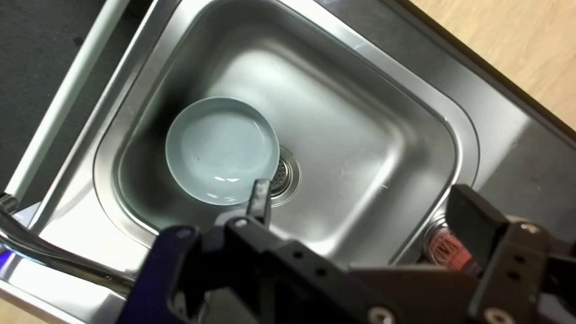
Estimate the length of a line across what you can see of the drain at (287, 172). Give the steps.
Actual size ~ 9.7 cm
Edges: (279, 204), (292, 155)
Apparent size = sqrt((292 - 279)**2 + (204 - 155)**2) = 51 px
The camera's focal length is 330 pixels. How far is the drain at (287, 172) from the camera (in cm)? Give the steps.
Depth = focal length * actual size / apparent size = 330 * 9.7 / 51 = 62.8 cm
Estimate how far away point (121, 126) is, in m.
0.43
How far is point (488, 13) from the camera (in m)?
0.42
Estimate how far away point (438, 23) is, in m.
0.42
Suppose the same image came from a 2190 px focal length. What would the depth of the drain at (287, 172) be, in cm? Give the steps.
Depth = focal length * actual size / apparent size = 2190 * 9.7 / 51 = 416.5 cm
